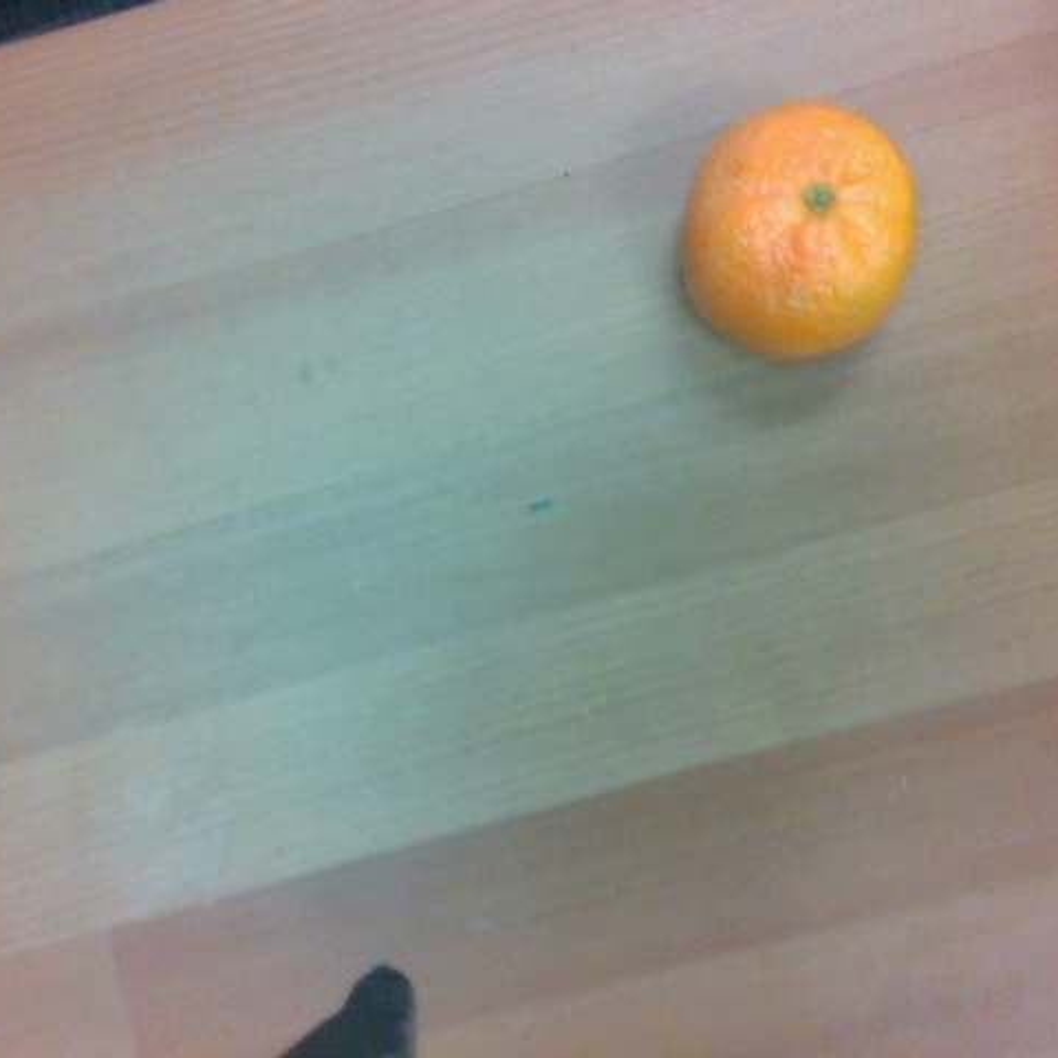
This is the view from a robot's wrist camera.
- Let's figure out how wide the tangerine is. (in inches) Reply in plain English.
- The width across the tangerine works out to 2.0 inches.
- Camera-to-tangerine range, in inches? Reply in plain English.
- The range from the camera to the tangerine is 11.3 inches.
